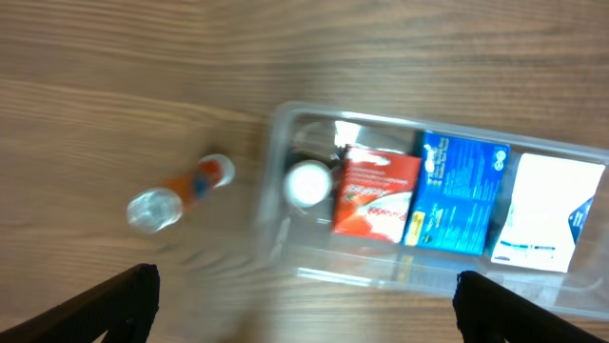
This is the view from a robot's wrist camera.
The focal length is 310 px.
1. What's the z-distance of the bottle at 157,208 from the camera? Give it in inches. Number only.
8.0
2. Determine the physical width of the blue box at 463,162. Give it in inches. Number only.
2.9
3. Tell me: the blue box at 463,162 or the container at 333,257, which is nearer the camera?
blue box
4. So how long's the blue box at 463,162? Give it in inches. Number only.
4.4
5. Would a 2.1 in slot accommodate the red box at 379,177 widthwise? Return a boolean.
False
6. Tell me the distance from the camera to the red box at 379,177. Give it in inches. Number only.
11.8
